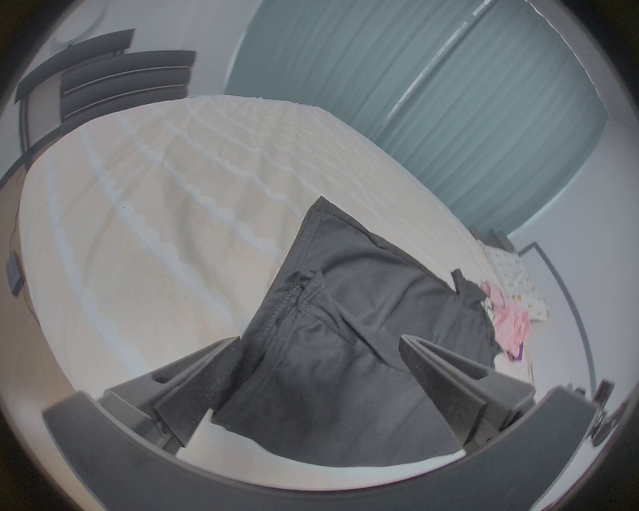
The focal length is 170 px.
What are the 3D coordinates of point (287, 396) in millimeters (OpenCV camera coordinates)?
(-21, 95, 96)

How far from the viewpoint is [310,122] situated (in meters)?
0.57

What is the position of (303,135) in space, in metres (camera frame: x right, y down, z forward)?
(-0.046, -0.353, 0.440)

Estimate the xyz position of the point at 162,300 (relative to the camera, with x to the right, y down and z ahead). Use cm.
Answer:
(-11.6, 3.3, 9.9)

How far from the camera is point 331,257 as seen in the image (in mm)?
200

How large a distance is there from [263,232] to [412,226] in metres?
0.40

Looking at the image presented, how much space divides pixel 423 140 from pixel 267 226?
5.048ft

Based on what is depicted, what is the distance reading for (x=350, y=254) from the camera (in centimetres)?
21.8

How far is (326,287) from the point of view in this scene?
176mm

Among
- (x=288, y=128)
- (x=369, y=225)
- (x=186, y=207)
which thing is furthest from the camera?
(x=288, y=128)

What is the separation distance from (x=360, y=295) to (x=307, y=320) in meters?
0.07

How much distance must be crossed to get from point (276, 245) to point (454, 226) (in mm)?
1035

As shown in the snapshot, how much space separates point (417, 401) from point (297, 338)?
6.05 inches

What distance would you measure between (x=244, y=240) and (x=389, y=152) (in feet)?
4.99

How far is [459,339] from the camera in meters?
0.24

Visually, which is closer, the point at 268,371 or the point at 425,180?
the point at 268,371

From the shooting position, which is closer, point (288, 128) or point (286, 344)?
point (286, 344)

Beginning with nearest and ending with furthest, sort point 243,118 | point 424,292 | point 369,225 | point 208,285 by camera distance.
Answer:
point 208,285
point 424,292
point 369,225
point 243,118

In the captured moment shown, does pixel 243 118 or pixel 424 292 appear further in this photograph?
pixel 243 118

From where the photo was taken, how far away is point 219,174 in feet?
0.66

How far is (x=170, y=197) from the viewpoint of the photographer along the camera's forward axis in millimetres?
144

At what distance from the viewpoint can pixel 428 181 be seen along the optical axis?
1.26m

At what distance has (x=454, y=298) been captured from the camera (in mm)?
309
